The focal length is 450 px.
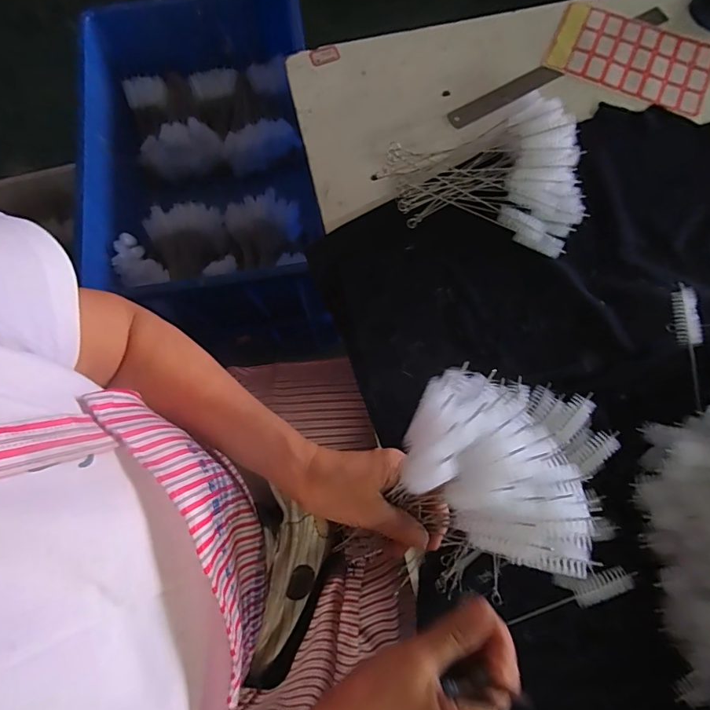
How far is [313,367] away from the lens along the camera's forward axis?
22.36 inches

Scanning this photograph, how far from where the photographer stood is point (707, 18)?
578mm

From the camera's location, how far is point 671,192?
20.25 inches

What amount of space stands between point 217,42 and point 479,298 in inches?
33.44

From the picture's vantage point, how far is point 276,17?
2.941ft

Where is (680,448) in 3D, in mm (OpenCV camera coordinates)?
(273, 79, 374)

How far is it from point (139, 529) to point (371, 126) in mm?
502

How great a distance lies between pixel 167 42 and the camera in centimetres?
92.3

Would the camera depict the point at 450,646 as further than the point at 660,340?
No

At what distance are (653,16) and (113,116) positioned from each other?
3.103ft

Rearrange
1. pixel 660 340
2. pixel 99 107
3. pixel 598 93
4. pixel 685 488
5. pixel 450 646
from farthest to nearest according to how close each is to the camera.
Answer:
pixel 99 107, pixel 598 93, pixel 660 340, pixel 685 488, pixel 450 646

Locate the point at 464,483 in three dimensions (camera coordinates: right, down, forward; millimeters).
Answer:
(71, 83, 288)

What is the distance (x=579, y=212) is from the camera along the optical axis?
0.49 metres

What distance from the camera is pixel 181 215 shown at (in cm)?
84.3

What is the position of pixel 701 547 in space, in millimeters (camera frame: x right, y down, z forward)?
(279, 154, 359)

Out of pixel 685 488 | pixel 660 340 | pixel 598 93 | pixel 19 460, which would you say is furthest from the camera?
pixel 598 93

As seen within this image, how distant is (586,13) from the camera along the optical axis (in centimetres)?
58.2

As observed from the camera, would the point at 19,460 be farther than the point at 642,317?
No

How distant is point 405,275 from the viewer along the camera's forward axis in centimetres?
48.3

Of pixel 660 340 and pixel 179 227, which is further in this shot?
pixel 179 227

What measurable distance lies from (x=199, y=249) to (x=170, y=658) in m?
0.80

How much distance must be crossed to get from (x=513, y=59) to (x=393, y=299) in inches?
14.48

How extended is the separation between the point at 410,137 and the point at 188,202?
1.574 feet
